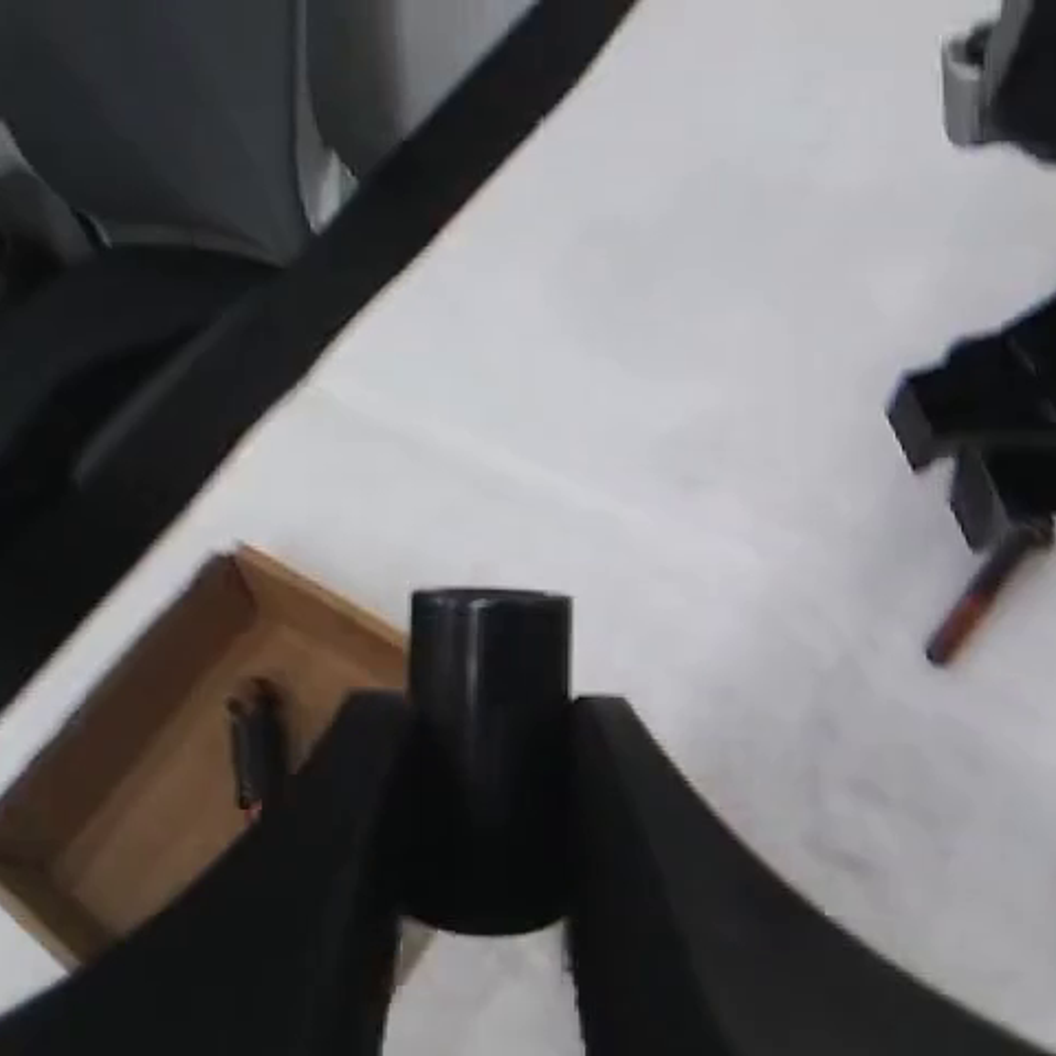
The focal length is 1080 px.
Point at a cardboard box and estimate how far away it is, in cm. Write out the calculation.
Position in the image: (117, 815)
Endpoints: (108, 676), (236, 803)
Size in pixels = sqrt((236 - 108)^2 + (803 - 676)^2) = 180 px
Real size: about 7.1 cm
Distance from the camera = focal length * real size / size in pixels = 1080 * 7.1 / 180 = 42.6 cm
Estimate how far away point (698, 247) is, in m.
0.555
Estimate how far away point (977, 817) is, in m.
0.371
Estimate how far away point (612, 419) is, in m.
0.502
